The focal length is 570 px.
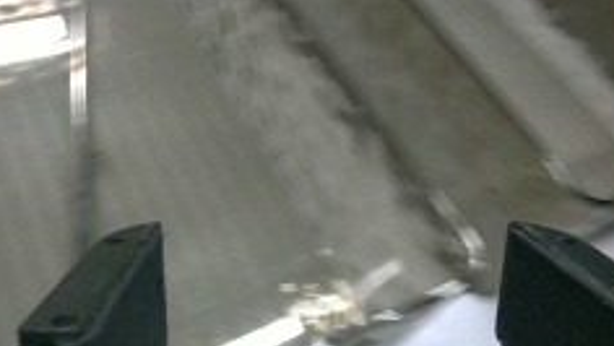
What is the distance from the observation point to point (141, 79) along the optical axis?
0.28 metres

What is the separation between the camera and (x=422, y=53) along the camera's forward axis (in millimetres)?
235

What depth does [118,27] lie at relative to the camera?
11.58 inches

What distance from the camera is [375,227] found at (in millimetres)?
203

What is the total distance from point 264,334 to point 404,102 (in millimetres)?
117

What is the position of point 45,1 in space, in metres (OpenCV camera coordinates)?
(-0.135, -0.088, 0.295)

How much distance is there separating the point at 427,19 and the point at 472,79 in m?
0.03

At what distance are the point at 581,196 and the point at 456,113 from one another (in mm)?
59

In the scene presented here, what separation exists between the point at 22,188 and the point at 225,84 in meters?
0.11

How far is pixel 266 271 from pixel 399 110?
0.09m

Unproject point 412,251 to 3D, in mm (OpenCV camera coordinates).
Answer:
(35, 26, 189)

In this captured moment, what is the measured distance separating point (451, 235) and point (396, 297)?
0.146 feet

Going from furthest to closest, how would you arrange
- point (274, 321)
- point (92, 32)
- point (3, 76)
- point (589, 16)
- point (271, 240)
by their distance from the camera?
1. point (589, 16)
2. point (92, 32)
3. point (3, 76)
4. point (271, 240)
5. point (274, 321)

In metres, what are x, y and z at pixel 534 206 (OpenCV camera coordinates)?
(0.081, 0.012, 0.203)

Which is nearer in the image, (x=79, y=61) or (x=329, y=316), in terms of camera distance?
(x=329, y=316)

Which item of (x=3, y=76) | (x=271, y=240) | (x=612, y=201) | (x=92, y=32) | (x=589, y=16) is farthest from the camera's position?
(x=589, y=16)

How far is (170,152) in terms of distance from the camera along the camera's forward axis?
9.98 inches

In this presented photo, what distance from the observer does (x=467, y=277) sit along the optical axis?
0.517ft

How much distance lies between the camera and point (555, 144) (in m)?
0.32

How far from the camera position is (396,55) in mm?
249

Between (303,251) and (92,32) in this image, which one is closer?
(303,251)

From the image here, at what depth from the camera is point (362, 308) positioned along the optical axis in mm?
225

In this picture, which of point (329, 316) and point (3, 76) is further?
point (3, 76)
